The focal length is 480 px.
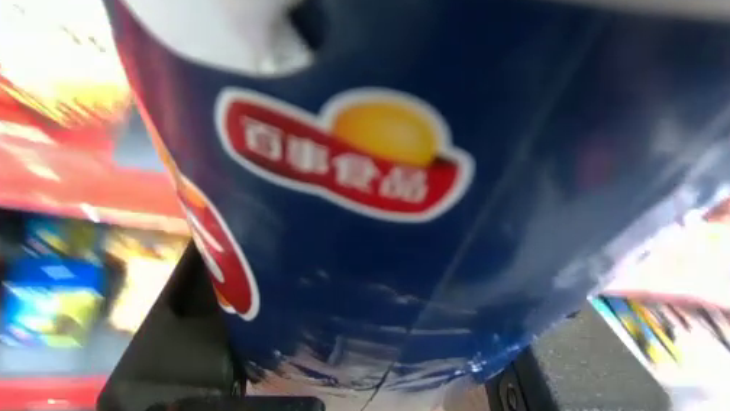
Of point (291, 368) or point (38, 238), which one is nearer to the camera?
point (291, 368)

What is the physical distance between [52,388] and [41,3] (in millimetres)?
534

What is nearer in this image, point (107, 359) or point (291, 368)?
point (291, 368)

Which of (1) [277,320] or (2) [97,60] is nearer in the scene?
(1) [277,320]

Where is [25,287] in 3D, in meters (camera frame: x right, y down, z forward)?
(-0.386, 0.093, 0.512)

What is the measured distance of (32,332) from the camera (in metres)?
0.567

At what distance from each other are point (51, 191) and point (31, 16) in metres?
0.130

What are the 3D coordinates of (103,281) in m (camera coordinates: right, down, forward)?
(-0.331, 0.096, 0.579)

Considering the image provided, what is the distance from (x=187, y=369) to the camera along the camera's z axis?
0.076 m

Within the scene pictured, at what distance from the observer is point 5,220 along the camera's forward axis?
1.866 feet

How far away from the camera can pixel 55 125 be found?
30.3 centimetres

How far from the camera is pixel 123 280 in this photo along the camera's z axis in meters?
0.600

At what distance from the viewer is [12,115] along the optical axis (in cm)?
28.8

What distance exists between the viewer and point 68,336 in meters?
0.597

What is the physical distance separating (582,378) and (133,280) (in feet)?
2.006

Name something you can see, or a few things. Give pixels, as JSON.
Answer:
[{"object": "blue chip can", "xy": [442, 177]}]

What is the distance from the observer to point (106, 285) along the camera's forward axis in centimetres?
59.2

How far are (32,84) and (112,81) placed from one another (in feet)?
0.154
